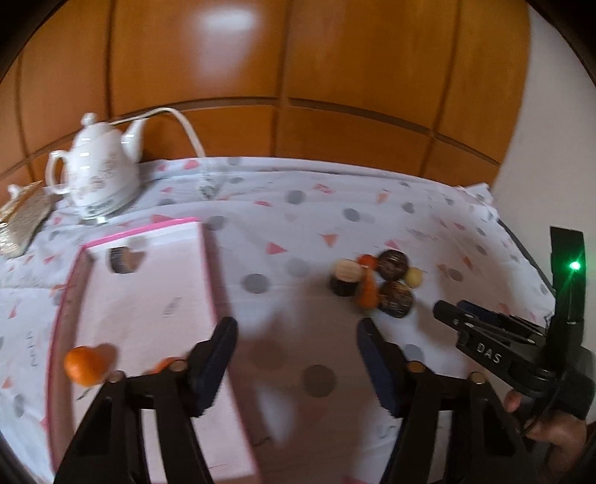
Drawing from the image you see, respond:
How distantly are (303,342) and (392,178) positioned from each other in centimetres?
47.5

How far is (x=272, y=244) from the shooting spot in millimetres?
293

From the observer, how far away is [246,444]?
0.355 ft

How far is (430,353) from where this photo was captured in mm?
201

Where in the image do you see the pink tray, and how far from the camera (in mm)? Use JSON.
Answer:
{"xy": [167, 273], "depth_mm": 233}

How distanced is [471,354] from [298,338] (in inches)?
5.81

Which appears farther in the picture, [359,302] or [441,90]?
[441,90]

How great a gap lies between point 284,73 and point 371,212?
31.7 centimetres

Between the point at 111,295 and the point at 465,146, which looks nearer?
the point at 111,295

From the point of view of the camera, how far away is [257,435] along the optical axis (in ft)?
0.438

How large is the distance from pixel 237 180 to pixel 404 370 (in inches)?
16.71

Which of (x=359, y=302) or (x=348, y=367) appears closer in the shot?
(x=348, y=367)

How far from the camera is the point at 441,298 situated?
0.866ft

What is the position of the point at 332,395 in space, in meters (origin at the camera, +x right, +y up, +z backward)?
(0.030, -0.113, -0.165)

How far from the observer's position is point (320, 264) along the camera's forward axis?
0.925 feet

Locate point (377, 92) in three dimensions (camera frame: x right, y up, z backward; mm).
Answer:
(173, 354, -366)

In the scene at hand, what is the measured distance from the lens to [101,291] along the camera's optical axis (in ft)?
0.652

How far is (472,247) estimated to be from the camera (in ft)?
1.230
